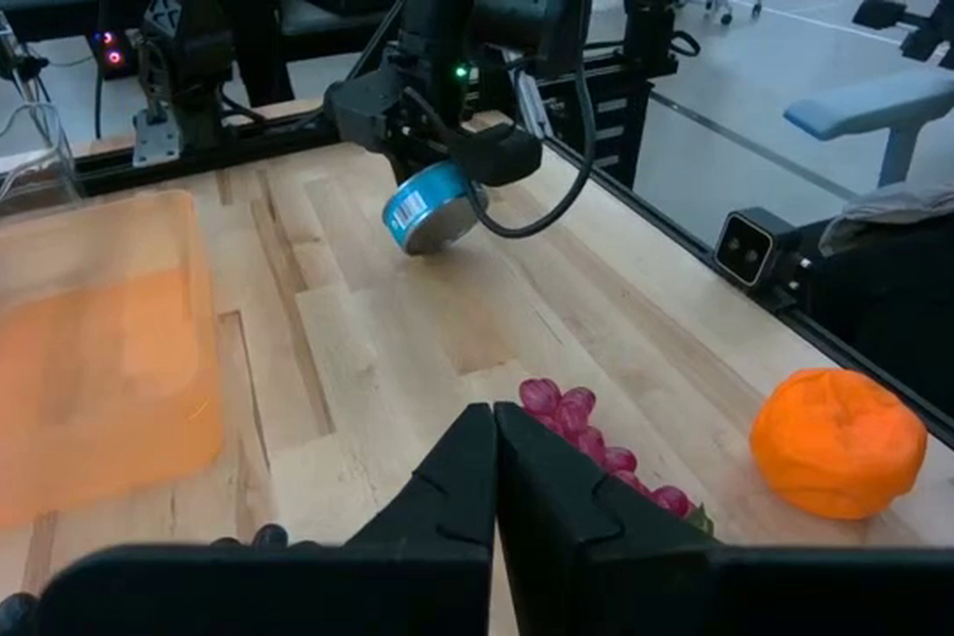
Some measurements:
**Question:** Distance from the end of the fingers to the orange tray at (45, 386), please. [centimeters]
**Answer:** ~41.8cm

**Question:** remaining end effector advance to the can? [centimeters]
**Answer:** ~34.4cm

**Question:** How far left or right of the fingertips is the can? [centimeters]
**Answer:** left 2.3cm

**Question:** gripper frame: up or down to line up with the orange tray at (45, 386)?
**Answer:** down

